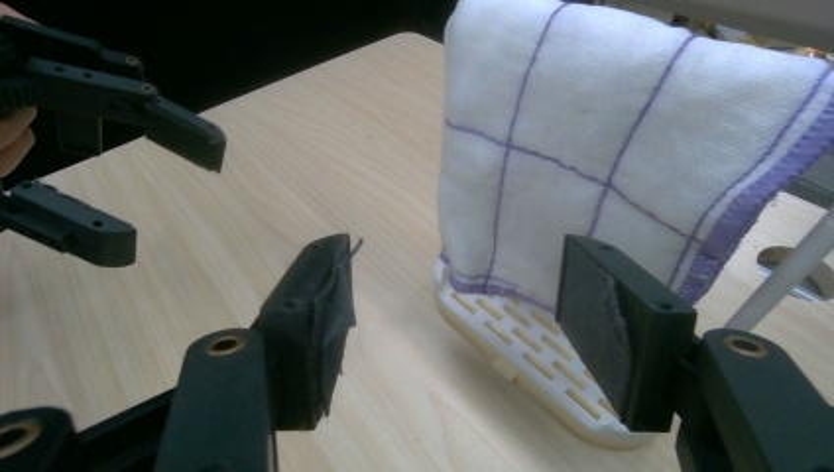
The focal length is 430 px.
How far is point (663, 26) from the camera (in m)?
0.136
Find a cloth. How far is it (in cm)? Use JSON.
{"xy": [632, 128], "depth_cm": 14.0}
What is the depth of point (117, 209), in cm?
39.8
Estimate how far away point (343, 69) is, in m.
0.554
